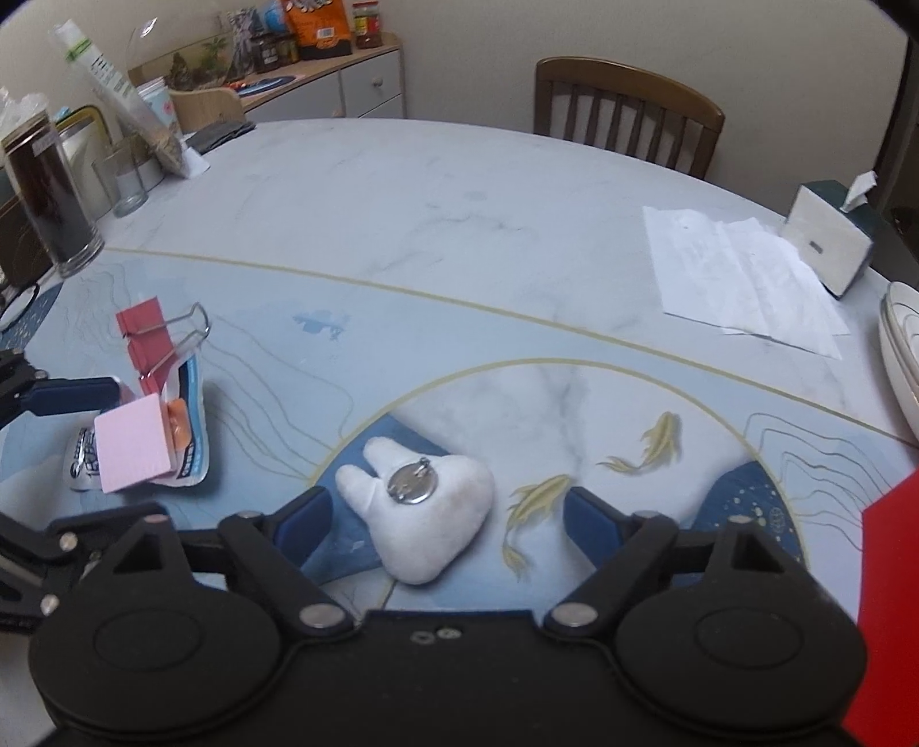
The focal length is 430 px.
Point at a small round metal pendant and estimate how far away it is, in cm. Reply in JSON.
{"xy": [413, 483], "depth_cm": 14.9}
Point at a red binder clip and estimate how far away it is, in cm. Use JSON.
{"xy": [151, 349], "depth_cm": 18.9}
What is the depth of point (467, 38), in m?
0.791
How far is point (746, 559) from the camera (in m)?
0.069
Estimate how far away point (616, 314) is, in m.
0.241
